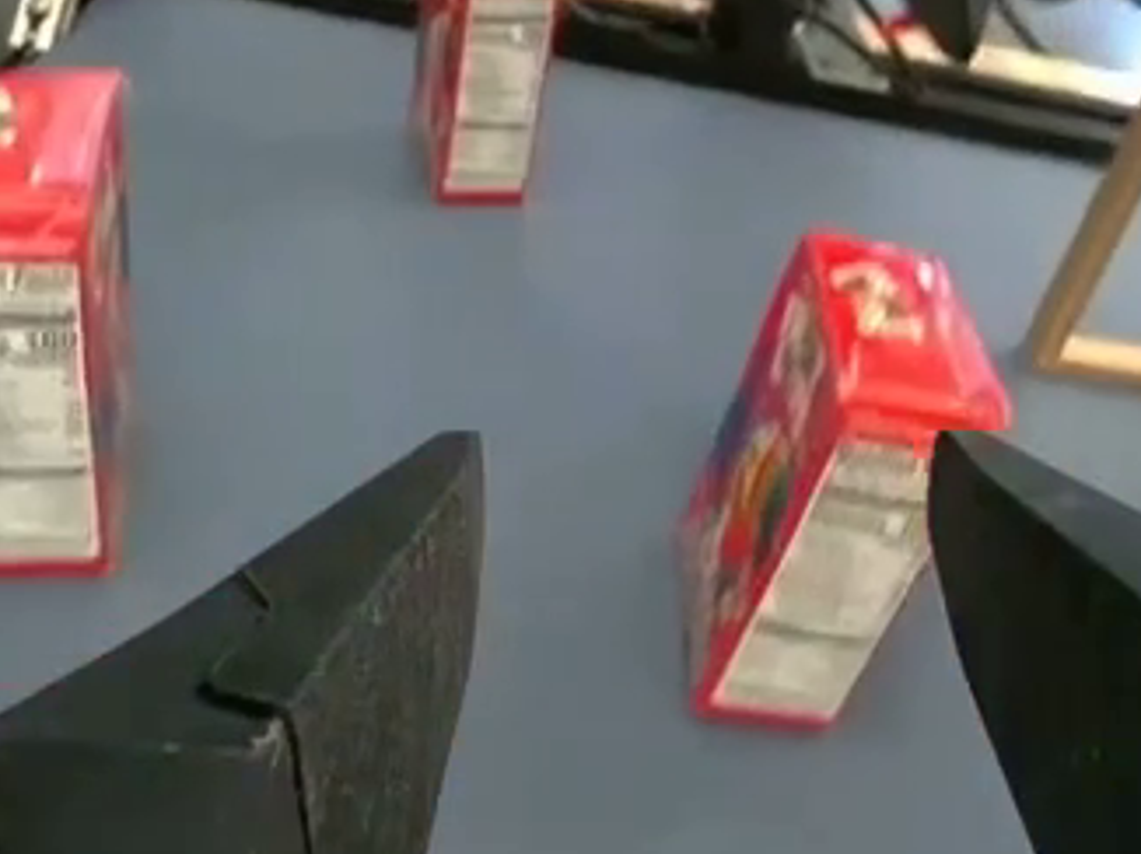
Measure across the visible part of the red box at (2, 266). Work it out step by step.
Physical span ≈ 13.2 cm
Edges: (0, 74), (7, 571)
Span in pixels = √((7 - 0)² + (571 - 74)²) = 497 px
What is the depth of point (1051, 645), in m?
0.09
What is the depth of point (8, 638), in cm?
29.6
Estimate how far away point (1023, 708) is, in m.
0.09
